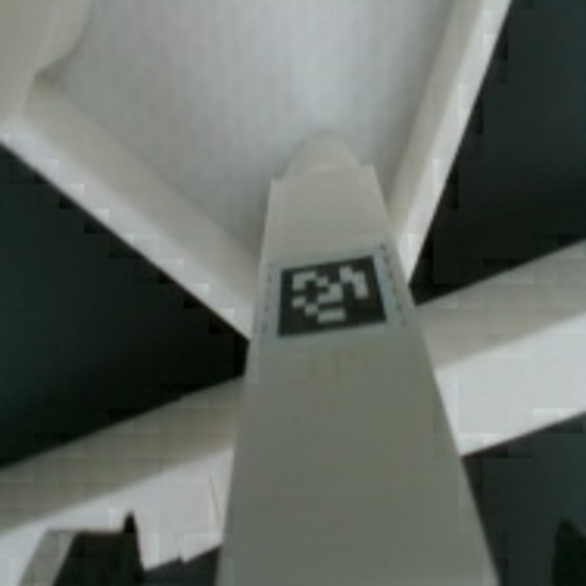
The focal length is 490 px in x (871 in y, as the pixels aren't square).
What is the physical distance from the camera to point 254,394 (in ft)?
0.259

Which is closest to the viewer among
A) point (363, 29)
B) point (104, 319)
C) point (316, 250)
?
point (316, 250)

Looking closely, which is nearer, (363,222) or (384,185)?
(363,222)

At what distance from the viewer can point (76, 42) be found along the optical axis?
0.168 m

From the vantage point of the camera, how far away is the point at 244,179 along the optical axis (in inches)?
6.92

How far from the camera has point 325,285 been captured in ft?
0.328

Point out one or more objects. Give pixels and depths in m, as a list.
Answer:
- tagged leg [341,366]: 0.080 m

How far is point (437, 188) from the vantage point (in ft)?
0.501

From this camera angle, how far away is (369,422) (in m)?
0.070

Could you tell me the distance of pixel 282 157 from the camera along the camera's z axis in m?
0.174

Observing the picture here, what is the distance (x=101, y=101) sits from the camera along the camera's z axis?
17.2 centimetres

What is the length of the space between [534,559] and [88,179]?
0.196m

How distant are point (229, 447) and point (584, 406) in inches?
4.69

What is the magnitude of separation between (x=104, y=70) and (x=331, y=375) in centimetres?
12.5

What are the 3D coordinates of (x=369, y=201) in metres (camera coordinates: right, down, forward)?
(0.020, -0.013, 0.127)

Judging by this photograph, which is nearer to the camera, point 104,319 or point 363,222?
point 363,222

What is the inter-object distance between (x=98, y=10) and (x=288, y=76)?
0.063 meters

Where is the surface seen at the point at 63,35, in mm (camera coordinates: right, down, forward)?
(-74, -47, 163)
